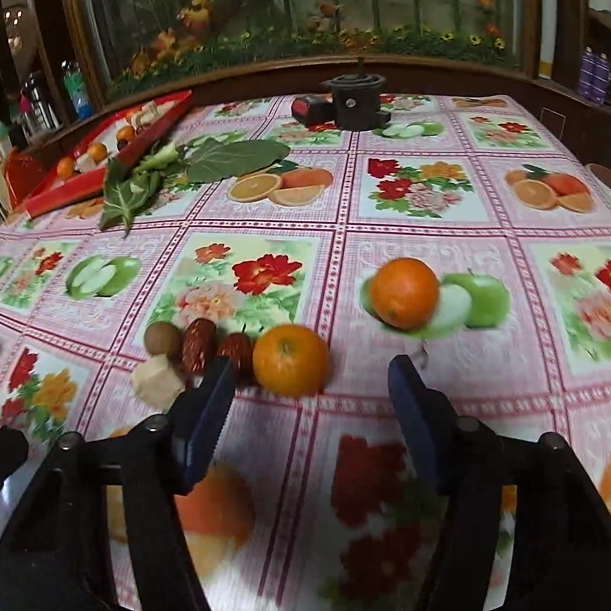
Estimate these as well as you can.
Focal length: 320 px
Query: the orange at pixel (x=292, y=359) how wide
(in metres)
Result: Roughly 0.03 metres
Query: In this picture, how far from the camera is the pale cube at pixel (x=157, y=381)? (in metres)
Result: Roughly 0.13 metres
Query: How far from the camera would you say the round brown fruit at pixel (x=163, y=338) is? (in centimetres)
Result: Roughly 14 centimetres
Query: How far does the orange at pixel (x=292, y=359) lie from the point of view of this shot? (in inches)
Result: Roughly 5 inches
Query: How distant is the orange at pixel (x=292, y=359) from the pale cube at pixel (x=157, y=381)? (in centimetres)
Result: Roughly 6 centimetres
